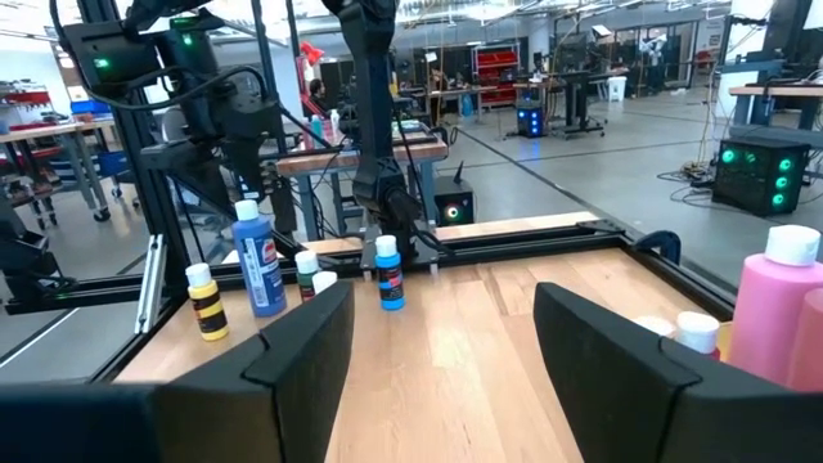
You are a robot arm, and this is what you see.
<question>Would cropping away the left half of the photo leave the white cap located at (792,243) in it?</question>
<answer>yes</answer>
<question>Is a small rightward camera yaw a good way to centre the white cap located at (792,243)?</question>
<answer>yes</answer>
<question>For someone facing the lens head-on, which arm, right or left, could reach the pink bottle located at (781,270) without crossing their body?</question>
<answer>left</answer>
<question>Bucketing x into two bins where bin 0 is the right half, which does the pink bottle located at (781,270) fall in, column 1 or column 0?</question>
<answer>column 0</answer>
